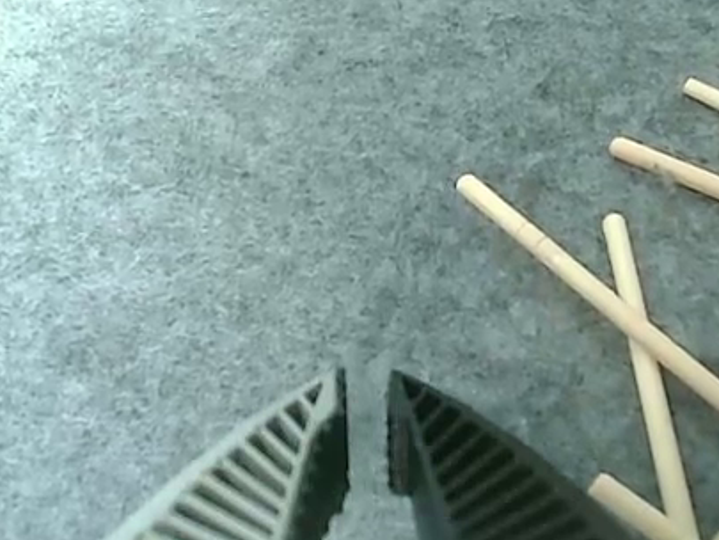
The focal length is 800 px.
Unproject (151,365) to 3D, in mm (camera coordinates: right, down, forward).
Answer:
(-49, 22, 194)

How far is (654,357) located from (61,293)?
14.4cm

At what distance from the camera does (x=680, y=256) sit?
0.20 meters

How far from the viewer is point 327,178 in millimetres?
213

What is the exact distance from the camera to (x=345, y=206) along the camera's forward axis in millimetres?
209

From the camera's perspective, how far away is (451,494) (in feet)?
0.34

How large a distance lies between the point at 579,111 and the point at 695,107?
3.2 cm

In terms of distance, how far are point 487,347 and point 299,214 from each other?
0.197 feet

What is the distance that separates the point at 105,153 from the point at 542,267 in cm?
12.0

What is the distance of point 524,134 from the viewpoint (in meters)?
0.21

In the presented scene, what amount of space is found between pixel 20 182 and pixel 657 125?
171mm

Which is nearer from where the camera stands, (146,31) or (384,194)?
(384,194)

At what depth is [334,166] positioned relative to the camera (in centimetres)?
21.4

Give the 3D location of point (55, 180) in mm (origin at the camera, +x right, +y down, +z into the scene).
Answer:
(-80, -24, 219)

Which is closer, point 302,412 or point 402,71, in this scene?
point 302,412

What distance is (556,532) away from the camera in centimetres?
9.5

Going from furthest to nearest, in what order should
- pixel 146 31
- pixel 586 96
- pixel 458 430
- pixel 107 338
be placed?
pixel 146 31, pixel 586 96, pixel 107 338, pixel 458 430

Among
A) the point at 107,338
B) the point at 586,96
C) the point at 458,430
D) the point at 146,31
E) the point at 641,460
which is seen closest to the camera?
the point at 458,430

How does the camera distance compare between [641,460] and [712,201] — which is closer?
[641,460]

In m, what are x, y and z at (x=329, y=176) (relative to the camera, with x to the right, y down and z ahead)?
(-0.008, -0.025, 0.213)

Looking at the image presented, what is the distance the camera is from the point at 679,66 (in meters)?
0.22

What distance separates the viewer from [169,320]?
7.81 inches

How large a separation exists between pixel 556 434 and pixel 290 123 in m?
0.11
